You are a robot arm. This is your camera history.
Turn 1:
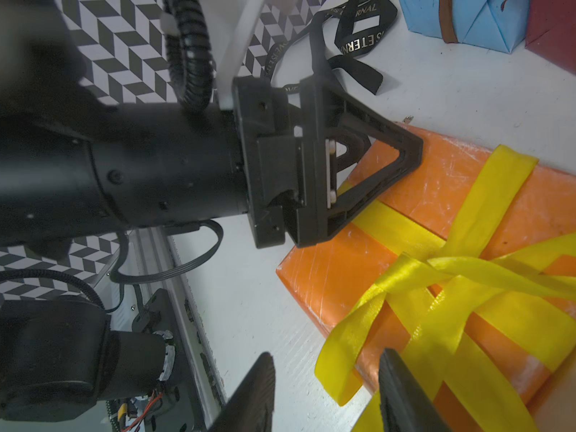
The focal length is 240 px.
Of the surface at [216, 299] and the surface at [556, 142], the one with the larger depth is the surface at [216, 299].
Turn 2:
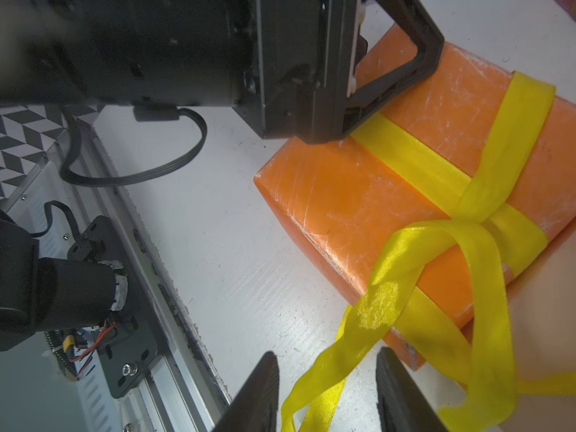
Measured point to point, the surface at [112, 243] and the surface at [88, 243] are 3 cm apart.
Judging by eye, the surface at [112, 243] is 30 cm from the camera.
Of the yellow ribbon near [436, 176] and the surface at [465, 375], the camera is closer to the surface at [465, 375].
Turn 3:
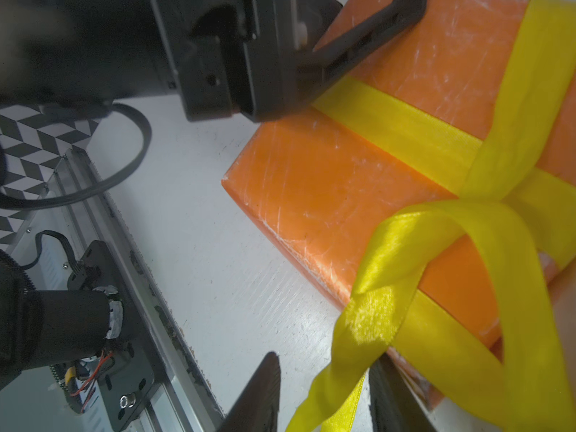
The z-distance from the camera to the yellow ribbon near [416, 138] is 9 cm.
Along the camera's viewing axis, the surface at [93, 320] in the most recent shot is 25 cm out.
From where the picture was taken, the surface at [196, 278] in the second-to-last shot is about 25 cm away.
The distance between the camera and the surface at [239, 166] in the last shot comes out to 13 cm.
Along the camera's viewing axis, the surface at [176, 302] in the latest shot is 24 cm out.
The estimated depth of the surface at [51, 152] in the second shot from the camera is 42 cm.
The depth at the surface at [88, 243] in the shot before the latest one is 30 cm.
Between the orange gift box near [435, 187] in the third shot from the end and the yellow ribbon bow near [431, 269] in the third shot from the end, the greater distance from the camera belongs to the orange gift box.
